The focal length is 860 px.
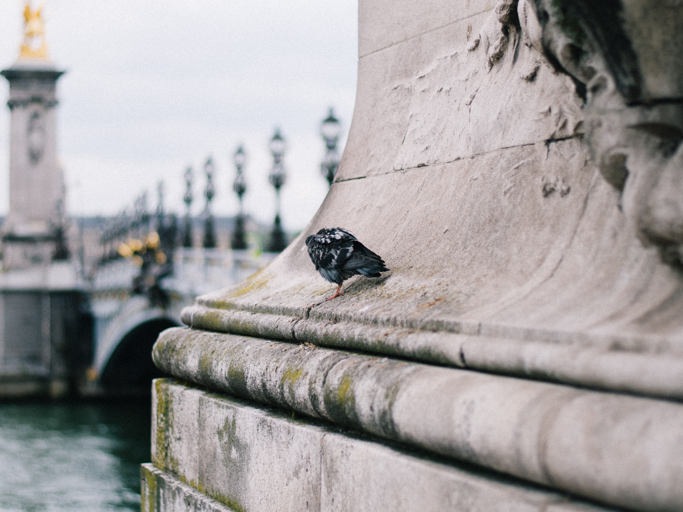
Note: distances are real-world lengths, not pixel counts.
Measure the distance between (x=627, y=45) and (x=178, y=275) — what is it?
2209cm

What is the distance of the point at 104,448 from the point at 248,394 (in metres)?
23.3

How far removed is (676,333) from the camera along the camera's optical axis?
1.63m

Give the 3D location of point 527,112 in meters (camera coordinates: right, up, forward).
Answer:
(0.54, 0.42, 2.51)

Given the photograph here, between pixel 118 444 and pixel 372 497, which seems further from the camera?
pixel 118 444

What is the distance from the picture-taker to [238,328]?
319cm

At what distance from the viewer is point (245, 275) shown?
16256 millimetres

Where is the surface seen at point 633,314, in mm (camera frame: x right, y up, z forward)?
(602, -121, 1779)

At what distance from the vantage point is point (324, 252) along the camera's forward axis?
2.88m

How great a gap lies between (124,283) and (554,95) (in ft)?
96.9

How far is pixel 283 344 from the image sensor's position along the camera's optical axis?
2.87 meters

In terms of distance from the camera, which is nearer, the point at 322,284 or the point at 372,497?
the point at 372,497

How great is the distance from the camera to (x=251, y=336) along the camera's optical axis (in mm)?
3111

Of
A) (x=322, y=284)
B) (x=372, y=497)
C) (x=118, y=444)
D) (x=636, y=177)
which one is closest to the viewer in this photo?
(x=636, y=177)

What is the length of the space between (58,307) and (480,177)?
38731 mm

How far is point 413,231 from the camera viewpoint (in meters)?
2.86

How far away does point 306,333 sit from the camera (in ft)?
9.00

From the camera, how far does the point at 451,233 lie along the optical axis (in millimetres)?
2654

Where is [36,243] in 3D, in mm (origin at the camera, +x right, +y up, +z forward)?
(-15341, 626, 42993)

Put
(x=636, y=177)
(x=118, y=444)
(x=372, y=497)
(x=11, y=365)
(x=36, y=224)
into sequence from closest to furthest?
1. (x=636, y=177)
2. (x=372, y=497)
3. (x=118, y=444)
4. (x=11, y=365)
5. (x=36, y=224)

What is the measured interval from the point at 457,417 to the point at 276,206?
48.4 ft

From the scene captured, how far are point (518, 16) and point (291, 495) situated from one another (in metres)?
1.58

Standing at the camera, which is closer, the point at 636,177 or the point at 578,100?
the point at 636,177
